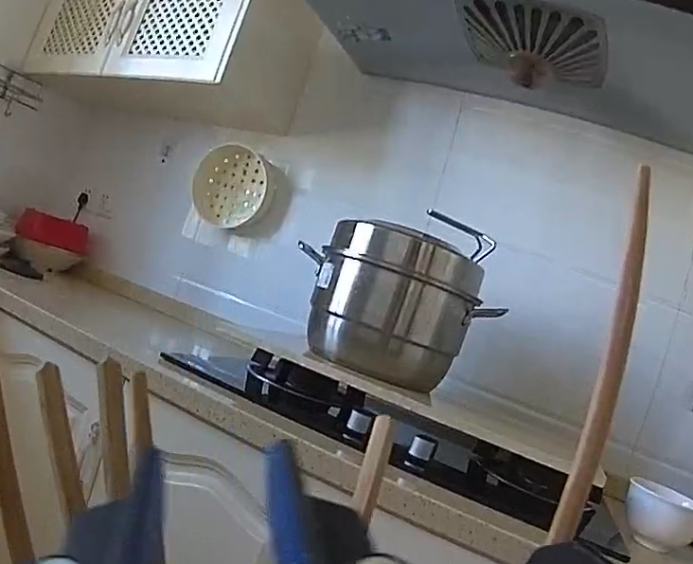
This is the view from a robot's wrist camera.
<question>The surface at (467, 172) closer than 52 centimetres to the lens?</question>
<answer>No.</answer>
<question>Estimate the distance from the camera to the surface at (495, 125). Roughly is fine. Don't use digits.</question>
<answer>One hundred twenty-nine centimetres.</answer>
<question>Distance between the surface at (575, 219) and the surface at (467, 172) please
Roughly is fine. Don't use digits.</question>
<answer>Twenty-seven centimetres.</answer>
<question>Find the distance between the surface at (434, 75) and the camera. Roughly is fine. Don't use digits.</question>
<answer>One hundred thirty-one centimetres.</answer>
<question>What's the spatial distance between the surface at (495, 125) and the surface at (653, 473)? Roughly is fine. Don't use digits.</question>
<answer>Eighty-three centimetres.</answer>
<question>Compare the depth of the surface at (160, 257) and the surface at (653, 473); which is closer to the camera?</question>
<answer>The surface at (653, 473).</answer>
